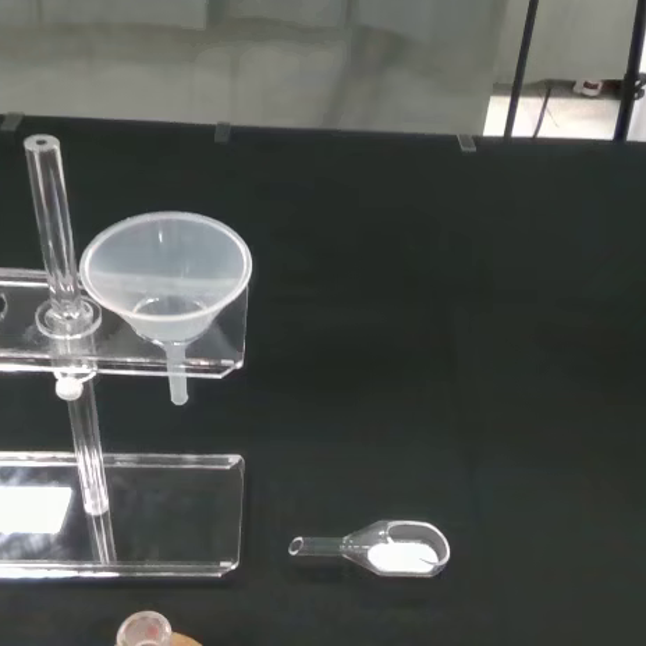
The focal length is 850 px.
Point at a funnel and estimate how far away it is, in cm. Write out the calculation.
Pixel: (164, 277)
Opposite edges: (131, 326), (242, 239)
Apparent span = sqrt((242 - 131)^2 + (326 - 239)^2) = 141 px
Actual span: about 7.7 cm
Depth = focal length * actual span / apparent span = 850 * 7.7 / 141 = 46.4 cm
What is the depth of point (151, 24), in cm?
114.4
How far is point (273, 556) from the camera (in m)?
0.570
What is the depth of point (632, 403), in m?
0.706
